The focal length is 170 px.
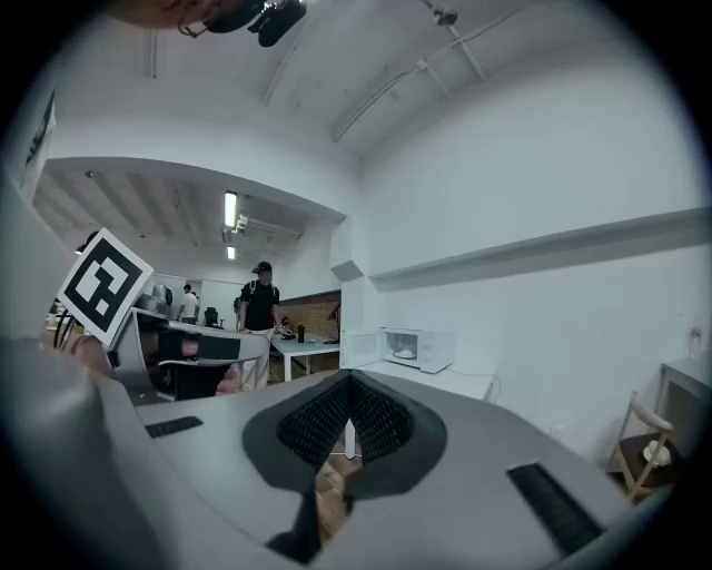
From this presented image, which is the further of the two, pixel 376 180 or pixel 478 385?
pixel 376 180

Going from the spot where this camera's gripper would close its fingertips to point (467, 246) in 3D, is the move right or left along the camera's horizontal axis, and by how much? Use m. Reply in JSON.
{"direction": "right", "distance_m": 0.713}

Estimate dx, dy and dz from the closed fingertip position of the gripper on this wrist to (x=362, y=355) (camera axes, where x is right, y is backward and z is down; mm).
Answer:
(53, -967, 420)

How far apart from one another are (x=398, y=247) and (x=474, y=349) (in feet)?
3.135

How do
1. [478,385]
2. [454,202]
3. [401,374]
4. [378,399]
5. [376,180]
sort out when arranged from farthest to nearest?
[376,180], [454,202], [401,374], [478,385], [378,399]

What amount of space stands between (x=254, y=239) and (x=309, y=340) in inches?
144.11

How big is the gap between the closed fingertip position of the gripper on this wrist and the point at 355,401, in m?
0.027

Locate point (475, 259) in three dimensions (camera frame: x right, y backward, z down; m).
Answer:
(0.836, -1.015, -0.174)

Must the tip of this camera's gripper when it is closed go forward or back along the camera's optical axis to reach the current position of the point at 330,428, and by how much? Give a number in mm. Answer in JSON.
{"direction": "back", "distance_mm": 23}

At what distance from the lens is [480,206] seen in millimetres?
865

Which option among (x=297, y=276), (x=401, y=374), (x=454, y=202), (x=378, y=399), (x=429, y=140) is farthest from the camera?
(x=297, y=276)

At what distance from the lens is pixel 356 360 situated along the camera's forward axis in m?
1.030

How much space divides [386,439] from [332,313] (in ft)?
6.620

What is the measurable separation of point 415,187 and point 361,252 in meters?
0.779

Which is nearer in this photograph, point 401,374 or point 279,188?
point 401,374

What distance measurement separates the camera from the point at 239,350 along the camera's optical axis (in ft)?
0.424

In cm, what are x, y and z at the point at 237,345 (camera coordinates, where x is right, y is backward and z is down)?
(-10.6, -12.9, 5.5)

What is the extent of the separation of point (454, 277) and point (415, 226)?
0.498 m

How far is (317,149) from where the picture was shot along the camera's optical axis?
1.540 metres

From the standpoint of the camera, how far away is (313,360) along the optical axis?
2.679 meters

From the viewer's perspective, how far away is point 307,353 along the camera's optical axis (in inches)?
63.04

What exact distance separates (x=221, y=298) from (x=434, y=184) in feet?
22.081

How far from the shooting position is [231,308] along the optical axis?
16.932 ft

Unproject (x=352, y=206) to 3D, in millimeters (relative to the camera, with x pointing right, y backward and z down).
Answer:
(-35, -1767, -875)

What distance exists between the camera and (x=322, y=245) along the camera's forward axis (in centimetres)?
264.6

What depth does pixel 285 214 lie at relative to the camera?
130.09 inches
